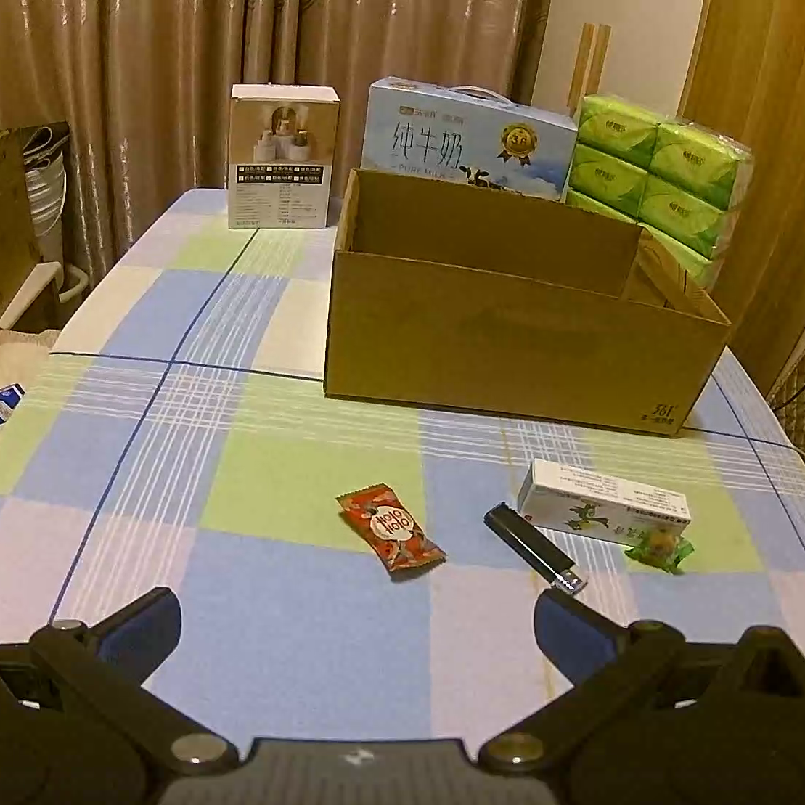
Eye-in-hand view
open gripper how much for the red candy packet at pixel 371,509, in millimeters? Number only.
31

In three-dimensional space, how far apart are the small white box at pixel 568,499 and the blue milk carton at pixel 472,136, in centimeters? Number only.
49.9

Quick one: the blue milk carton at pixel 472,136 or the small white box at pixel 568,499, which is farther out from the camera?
blue milk carton

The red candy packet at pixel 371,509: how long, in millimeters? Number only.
63

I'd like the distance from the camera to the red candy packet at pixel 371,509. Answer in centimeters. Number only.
33.7

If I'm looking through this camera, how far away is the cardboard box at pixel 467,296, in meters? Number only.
0.363

